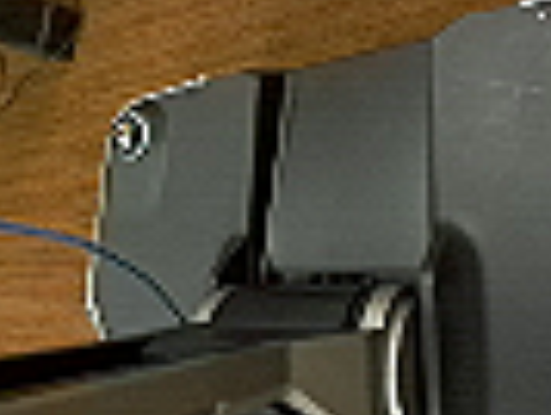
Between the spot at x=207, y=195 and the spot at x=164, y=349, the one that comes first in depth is the spot at x=164, y=349.
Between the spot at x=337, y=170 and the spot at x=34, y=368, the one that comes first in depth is the spot at x=34, y=368.
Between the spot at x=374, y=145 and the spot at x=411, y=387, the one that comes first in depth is the spot at x=411, y=387.
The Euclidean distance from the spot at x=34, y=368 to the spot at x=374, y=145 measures 14.5 inches.
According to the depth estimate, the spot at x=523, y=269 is 16.3 inches from the camera.
